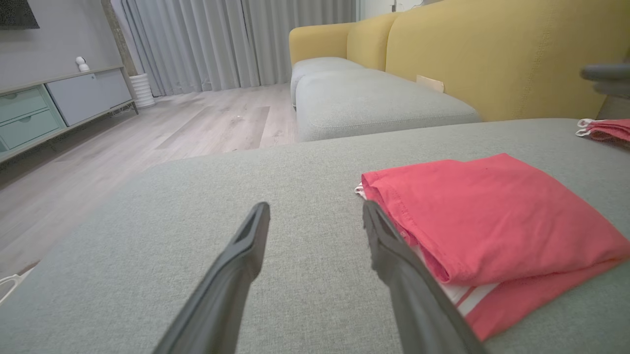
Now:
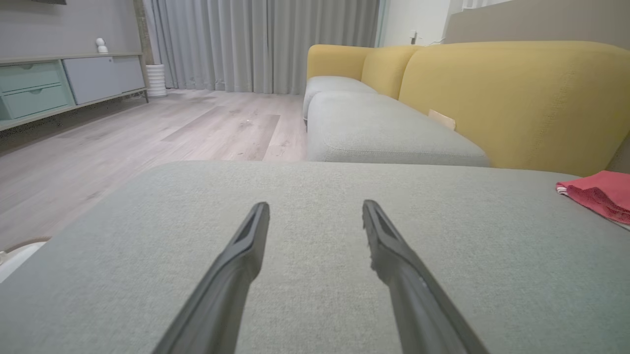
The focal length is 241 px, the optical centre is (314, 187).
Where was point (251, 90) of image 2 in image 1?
[238, 86]
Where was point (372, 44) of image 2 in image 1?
[353, 19]
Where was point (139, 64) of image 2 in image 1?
[122, 76]
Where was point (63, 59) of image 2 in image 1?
[46, 83]
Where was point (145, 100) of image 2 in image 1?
[135, 112]
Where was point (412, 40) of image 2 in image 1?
[393, 8]
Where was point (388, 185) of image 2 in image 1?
[371, 153]
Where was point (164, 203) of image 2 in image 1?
[152, 201]
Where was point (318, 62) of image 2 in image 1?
[300, 45]
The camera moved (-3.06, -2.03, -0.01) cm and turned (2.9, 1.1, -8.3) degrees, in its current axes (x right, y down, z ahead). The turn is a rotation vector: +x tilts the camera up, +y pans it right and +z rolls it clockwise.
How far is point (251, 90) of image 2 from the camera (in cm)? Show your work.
Match in image 1: (238, 86)
Lens distortion: small
Corrected for the turn = (238, 86) rotated by (-2.9, -1.1, 8.3) degrees = (249, 89)
Shift in x = 249 - 251 = -2 px, too small to triangulate
Depth ≈ 364.5 cm
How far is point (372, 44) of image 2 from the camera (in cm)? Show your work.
Match in image 1: (353, 19)
Lens distortion: small
Corrected for the turn = (353, 19) rotated by (-2.9, -1.1, 8.3) degrees = (369, 44)
Shift in x = 369 - 372 = -3 px, too small to triangulate
Depth ≈ 341.0 cm
